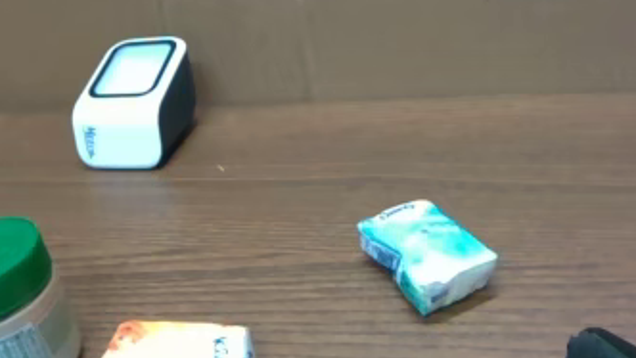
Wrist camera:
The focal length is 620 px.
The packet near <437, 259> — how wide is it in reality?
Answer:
about 70 millimeters
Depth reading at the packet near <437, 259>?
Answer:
about 346 millimeters
